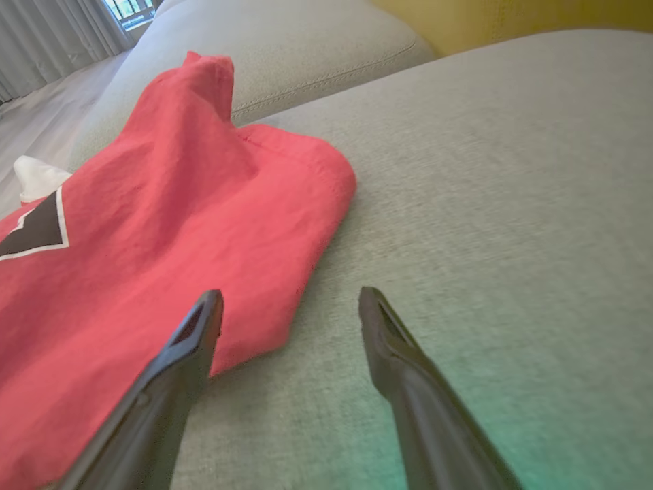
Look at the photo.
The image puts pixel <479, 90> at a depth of 24.4 centimetres.
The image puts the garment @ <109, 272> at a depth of 15.1 centimetres.
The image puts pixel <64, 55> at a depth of 278.3 centimetres.
